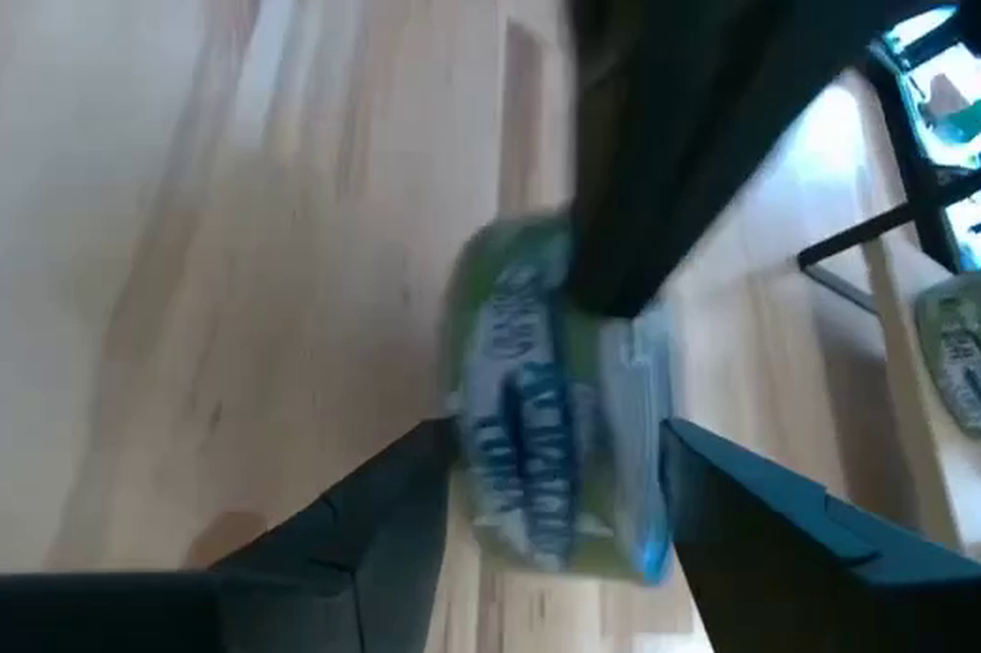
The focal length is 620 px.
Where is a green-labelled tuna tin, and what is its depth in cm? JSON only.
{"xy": [554, 369], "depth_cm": 10.5}
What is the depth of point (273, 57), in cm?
17.8
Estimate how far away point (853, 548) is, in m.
0.06
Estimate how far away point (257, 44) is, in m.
0.17
